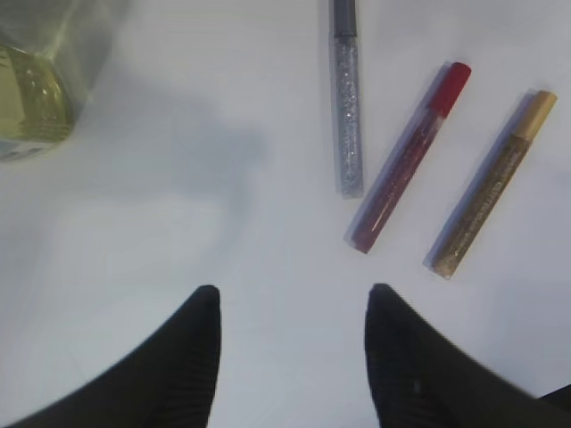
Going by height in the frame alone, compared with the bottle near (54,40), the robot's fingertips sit lower.
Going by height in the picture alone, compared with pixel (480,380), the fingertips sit higher.
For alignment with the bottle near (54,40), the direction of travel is left.
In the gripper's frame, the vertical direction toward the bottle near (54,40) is up.
